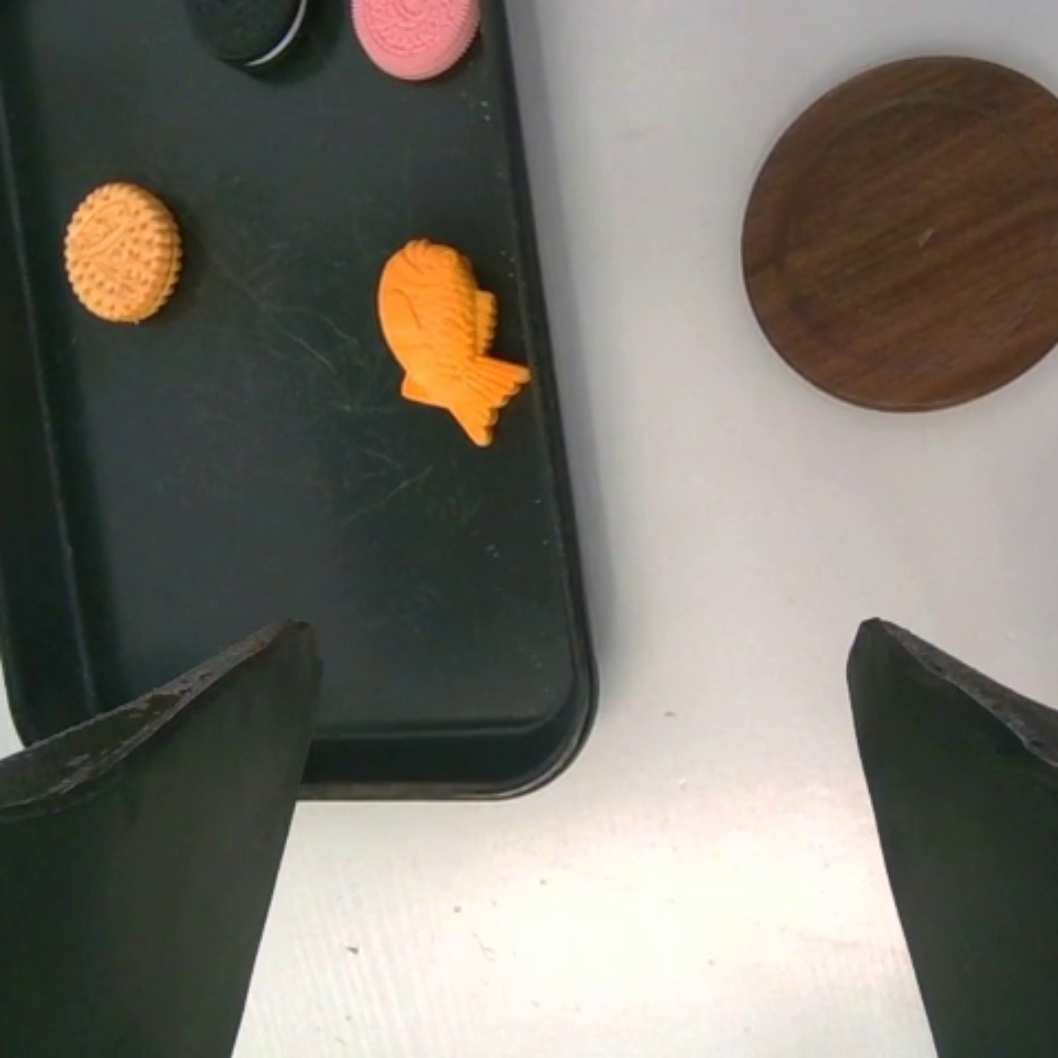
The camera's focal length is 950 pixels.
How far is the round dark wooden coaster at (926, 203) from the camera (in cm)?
23.6
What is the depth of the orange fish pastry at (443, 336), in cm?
28.2
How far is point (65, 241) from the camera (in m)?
0.356
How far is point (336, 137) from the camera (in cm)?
30.8
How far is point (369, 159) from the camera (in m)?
0.304
